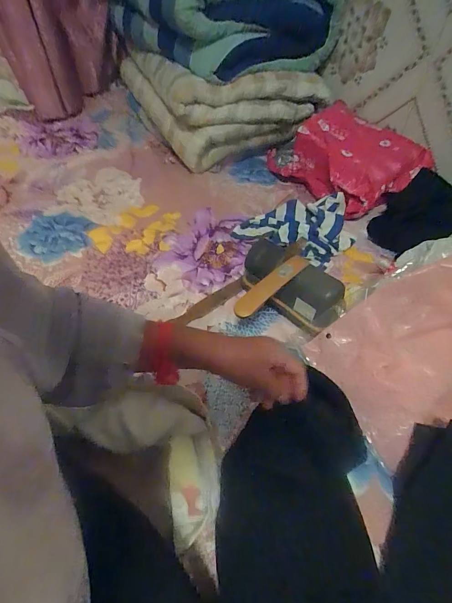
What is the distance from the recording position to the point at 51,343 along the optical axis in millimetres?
320

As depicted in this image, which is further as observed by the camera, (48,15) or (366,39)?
(48,15)

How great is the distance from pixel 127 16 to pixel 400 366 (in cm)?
125.7

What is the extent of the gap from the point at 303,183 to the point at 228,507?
29.84 inches

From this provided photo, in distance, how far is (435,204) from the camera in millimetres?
786

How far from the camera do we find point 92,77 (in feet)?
4.118

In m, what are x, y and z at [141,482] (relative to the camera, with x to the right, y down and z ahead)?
(-0.103, 0.220, 0.411)

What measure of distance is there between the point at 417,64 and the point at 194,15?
51.0 cm

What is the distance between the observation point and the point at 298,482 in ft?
1.440

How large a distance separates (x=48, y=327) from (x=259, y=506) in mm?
342

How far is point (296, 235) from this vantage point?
75.1 cm

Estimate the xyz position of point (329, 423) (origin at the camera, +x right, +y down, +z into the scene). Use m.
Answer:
(0.140, 0.165, 0.455)

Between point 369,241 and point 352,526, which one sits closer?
point 352,526

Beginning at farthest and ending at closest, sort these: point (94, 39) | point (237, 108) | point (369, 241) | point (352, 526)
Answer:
point (94, 39), point (237, 108), point (369, 241), point (352, 526)

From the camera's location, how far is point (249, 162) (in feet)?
3.294

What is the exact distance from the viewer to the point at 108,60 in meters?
1.294

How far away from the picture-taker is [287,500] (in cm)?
43.7

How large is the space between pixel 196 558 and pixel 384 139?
3.026 ft

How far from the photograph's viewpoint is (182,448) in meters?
0.431

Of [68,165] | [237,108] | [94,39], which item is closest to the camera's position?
[237,108]

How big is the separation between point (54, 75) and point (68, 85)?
0.164ft

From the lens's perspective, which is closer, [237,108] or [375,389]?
[375,389]

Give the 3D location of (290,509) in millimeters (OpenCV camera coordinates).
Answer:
(83, 267, 433)
